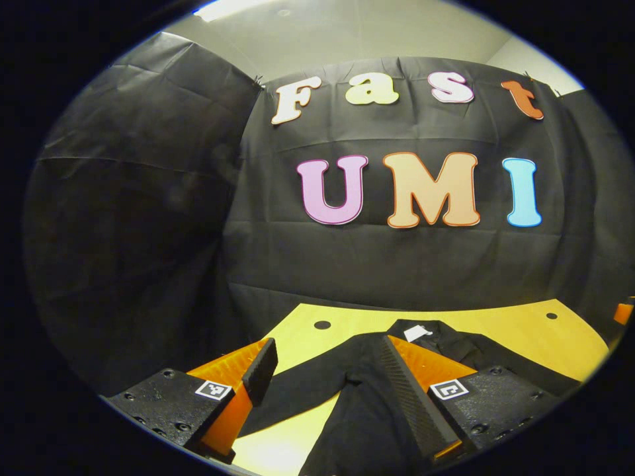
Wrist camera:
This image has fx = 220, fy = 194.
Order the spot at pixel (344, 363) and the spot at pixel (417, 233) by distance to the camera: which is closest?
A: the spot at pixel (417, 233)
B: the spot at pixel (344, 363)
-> B
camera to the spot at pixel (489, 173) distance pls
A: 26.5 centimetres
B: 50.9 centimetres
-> B
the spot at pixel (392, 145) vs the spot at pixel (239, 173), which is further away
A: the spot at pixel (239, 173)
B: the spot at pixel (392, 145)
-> A
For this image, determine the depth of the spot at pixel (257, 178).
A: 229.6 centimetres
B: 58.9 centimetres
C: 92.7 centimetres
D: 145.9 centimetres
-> C
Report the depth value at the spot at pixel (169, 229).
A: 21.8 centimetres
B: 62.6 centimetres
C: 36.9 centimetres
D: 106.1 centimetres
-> B
